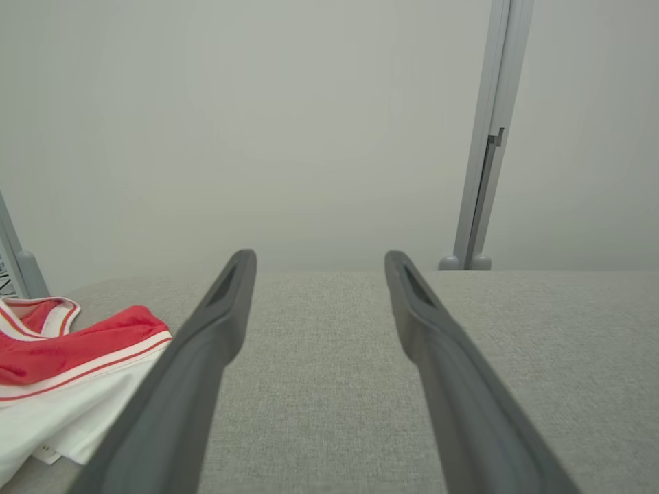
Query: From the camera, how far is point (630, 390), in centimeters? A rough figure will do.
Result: about 24 cm
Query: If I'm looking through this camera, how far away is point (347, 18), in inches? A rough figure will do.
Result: about 21 in
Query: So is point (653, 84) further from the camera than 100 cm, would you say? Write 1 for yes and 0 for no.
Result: 0
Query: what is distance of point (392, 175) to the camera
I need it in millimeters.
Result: about 638 mm
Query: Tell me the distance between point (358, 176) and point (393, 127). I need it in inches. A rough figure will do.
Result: about 4 in
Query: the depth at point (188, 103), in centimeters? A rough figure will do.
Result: about 59 cm
